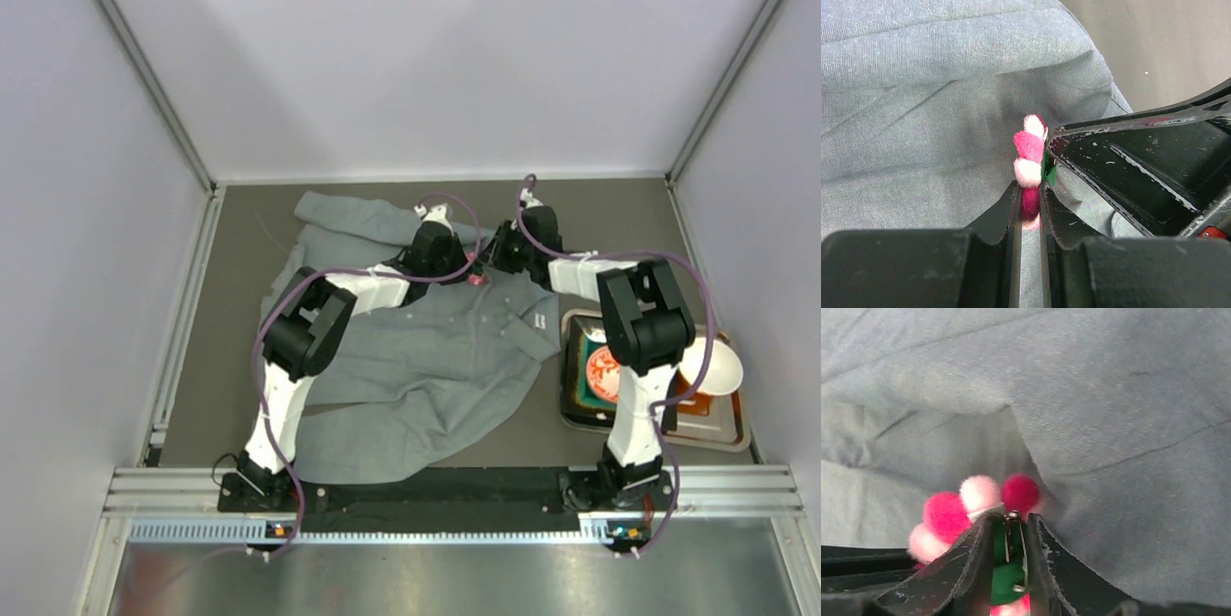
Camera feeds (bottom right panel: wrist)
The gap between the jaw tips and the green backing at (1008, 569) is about 0.018 meters.
